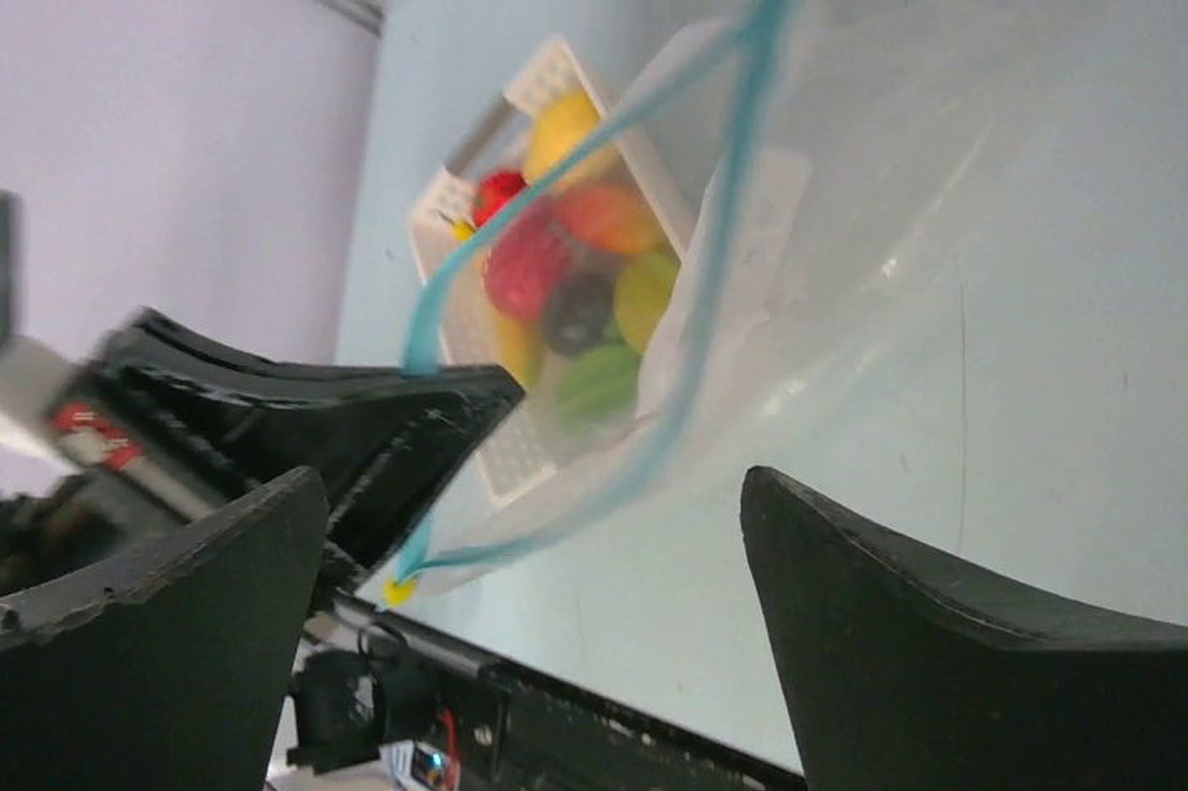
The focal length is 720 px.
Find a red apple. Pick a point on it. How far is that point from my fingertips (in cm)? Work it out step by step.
Where the fingertips would meet: pixel (532, 486), depth ≈ 14.9 cm
Red apple: pixel (501, 184), depth ≈ 57.8 cm
Ahead = object depth - fingertip depth = 57.8 - 14.9 = 42.9 cm
Right of the fingertips ≈ -2.6 cm
Down from the fingertips ≈ -19.4 cm
Total distance = √(ahead² + right² + down²) = √(42.9² + (-2.6)² + (-19.4)²) = 47.2 cm
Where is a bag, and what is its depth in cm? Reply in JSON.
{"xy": [870, 107], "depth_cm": 43.3}
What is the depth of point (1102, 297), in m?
0.34
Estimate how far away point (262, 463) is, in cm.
21.2
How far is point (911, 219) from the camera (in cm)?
40.8
